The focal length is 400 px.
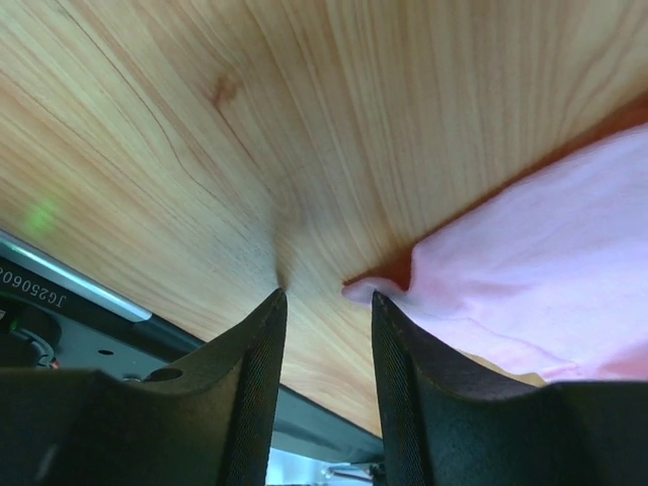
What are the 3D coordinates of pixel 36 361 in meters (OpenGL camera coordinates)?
(-0.111, -0.044, -0.147)

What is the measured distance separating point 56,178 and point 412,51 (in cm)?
9.1

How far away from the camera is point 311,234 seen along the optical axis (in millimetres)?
121

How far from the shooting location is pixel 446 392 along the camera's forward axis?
6.0cm

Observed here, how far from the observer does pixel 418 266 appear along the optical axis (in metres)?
0.134

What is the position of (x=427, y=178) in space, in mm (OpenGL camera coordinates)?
(25, 17, -102)

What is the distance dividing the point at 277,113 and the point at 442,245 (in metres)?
0.068

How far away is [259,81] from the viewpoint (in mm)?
78

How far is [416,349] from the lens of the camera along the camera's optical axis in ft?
0.298

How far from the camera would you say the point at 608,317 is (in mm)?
173

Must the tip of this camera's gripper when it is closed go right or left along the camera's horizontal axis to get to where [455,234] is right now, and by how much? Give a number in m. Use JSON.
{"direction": "right", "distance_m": 0.039}

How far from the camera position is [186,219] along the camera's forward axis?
0.114 metres

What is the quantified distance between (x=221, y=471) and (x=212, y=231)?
0.069 m

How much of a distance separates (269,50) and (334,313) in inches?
4.52

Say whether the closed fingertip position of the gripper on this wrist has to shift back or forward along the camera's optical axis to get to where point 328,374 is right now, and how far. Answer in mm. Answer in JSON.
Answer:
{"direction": "forward", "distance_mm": 88}

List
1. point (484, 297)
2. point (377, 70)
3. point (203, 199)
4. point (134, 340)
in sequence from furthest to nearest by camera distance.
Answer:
point (134, 340)
point (484, 297)
point (203, 199)
point (377, 70)

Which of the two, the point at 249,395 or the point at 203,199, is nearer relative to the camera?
the point at 249,395

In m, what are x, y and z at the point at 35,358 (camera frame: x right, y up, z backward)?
(-0.111, -0.042, -0.146)

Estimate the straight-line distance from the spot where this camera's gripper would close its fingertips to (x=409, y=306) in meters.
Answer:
0.033

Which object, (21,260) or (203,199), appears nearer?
(203,199)

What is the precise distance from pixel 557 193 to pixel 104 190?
12.1cm

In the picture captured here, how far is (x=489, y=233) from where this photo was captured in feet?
0.396

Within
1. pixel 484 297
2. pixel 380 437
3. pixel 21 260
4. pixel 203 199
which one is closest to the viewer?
pixel 203 199

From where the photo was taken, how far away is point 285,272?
5.47 inches

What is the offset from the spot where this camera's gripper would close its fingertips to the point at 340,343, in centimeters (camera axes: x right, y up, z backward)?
(0.6, -2.8, -4.6)

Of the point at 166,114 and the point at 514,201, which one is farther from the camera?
the point at 514,201

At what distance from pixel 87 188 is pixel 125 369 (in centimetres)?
13.2
